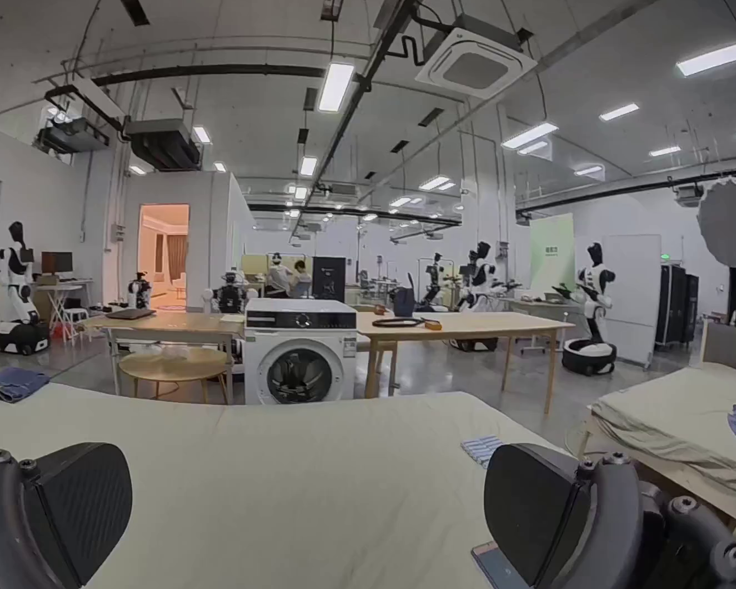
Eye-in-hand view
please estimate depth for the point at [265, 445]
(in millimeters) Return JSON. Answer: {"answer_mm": 789}
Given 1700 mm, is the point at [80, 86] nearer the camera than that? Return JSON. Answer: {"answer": false}
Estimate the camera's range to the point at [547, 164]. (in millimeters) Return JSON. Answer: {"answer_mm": 8050}
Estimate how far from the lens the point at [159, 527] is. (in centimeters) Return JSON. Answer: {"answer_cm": 39.6}
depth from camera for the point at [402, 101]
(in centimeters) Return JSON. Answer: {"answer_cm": 683.8}
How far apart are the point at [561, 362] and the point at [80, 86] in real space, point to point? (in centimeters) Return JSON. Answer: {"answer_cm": 724.7}
